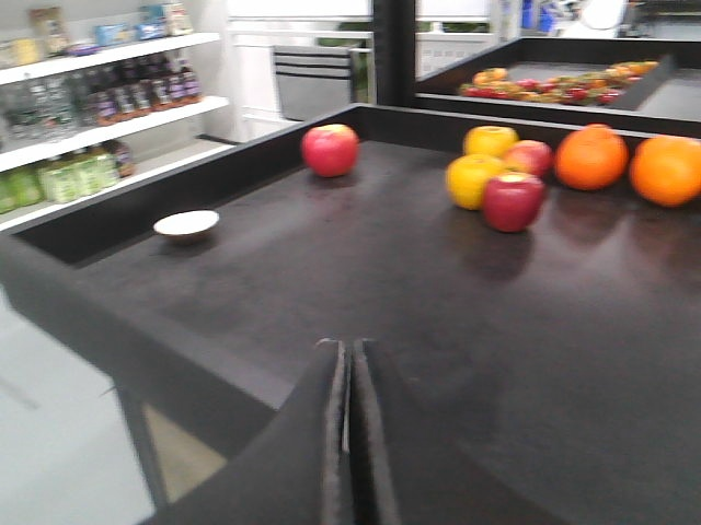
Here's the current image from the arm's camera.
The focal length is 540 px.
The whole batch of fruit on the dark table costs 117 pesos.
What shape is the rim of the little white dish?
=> Round
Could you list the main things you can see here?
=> I can see red apples, yellow and orange fruits, a small white dish, a dark table, shelves of bottles and packages, and dark gripper fingers.
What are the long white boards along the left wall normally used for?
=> They are shelves used for storing and displaying goods.
Quick one: depth of the oranges at column 593, row 156 (meters)? Digits only.
=> 0.794
From the white dish at column 185, row 225, how far is the oranges at column 593, row 156 (meters)? Digits only.
=> 0.591
What's the front-to-back distance from the yellow fruits at column 472, row 181 to the lone apple at column 330, row 150, relative to the camera (meters)? Digits only.
=> 0.201
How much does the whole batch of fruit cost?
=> The whole batch of fruit costs 117 pesos.
